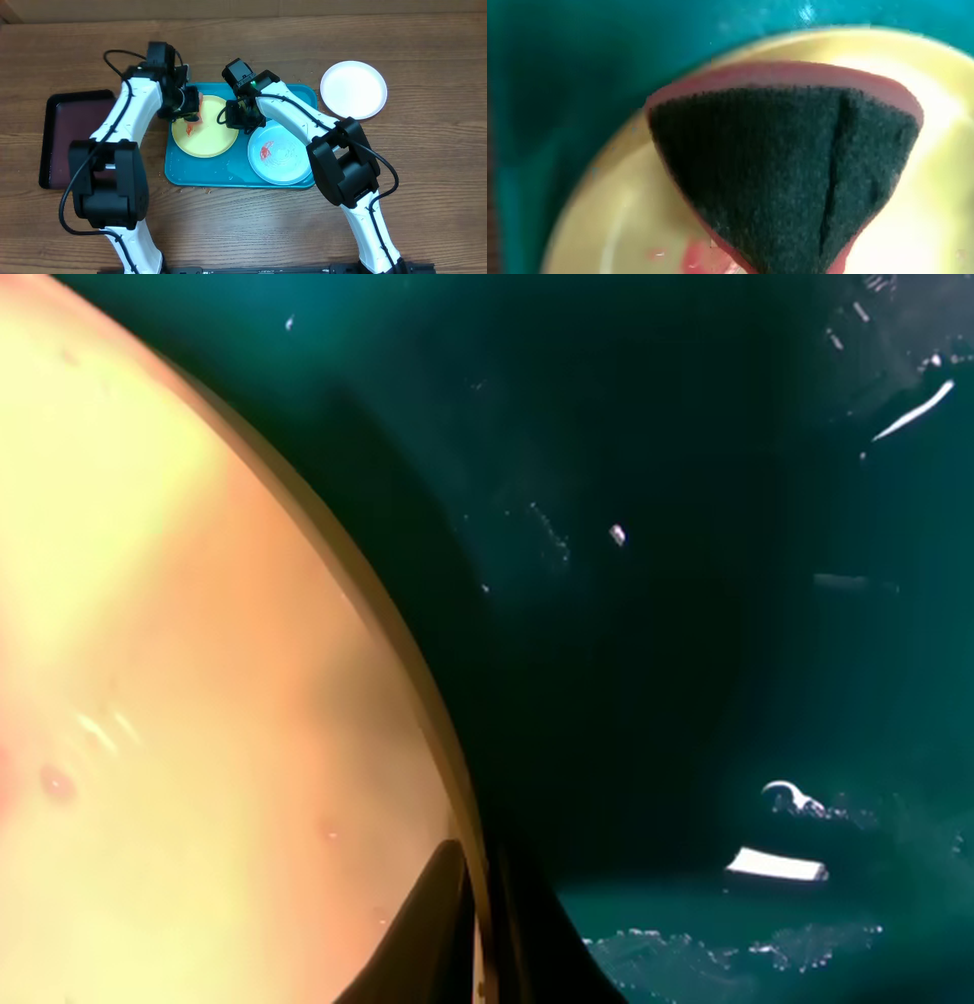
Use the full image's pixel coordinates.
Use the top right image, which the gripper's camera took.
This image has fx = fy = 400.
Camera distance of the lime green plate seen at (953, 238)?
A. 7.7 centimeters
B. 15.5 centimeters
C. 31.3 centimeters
B
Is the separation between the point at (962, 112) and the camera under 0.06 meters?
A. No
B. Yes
A
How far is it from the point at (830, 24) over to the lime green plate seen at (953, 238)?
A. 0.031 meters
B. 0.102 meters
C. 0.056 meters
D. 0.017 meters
B
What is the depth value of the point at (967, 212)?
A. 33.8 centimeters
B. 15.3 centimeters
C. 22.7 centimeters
B
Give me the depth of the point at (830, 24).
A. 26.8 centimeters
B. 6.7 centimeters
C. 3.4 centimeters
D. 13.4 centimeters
D
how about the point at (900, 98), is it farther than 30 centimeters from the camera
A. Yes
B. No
B
